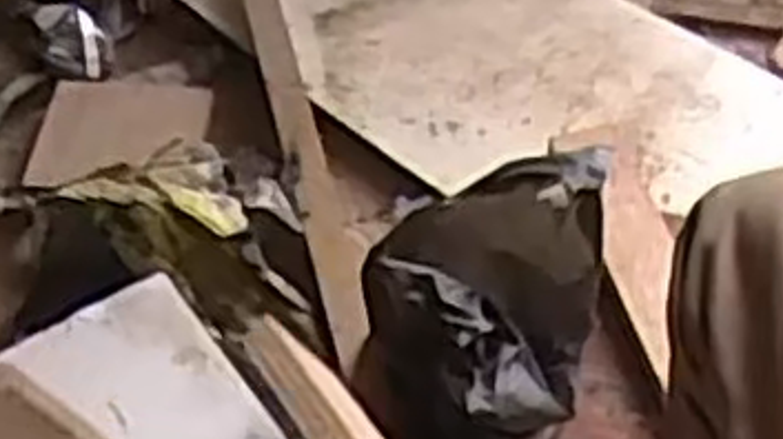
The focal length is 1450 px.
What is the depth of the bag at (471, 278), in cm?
87.6
